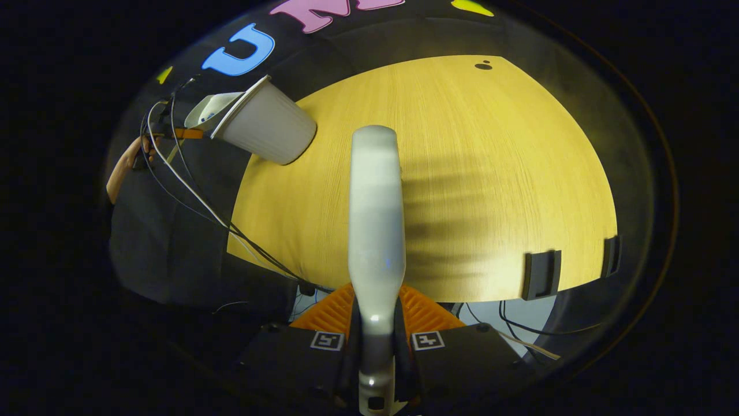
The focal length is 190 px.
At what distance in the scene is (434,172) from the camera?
0.918ft

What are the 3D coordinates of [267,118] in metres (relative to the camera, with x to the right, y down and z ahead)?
(-0.236, -0.244, 0.320)

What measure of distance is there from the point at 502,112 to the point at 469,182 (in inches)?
7.96

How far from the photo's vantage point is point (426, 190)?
10.96 inches

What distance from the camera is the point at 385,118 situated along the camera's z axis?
359mm

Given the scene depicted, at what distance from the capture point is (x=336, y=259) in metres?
0.325

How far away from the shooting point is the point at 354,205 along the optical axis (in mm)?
105

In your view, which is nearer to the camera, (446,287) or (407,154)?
(446,287)

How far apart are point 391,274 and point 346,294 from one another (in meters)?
0.044

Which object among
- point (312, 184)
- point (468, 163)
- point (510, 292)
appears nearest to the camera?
point (510, 292)

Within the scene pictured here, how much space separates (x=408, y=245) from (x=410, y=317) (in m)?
0.185

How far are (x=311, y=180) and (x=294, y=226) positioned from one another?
128 mm

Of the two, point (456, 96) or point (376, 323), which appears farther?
point (456, 96)

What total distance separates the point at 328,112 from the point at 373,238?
1.752 ft

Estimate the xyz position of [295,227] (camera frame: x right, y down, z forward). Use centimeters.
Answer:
(-17.1, 3.8, 39.8)

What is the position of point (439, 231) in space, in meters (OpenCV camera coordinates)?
(0.099, 0.031, 0.254)

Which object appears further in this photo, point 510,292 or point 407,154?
point 407,154

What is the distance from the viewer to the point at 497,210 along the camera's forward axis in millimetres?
219

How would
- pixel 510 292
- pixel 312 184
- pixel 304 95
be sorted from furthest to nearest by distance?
pixel 304 95 > pixel 312 184 > pixel 510 292

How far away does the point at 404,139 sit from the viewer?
0.323 m

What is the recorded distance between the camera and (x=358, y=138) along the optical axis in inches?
4.51

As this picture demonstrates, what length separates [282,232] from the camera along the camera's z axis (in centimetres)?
41.8

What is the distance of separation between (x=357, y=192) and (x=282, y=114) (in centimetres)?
40.4
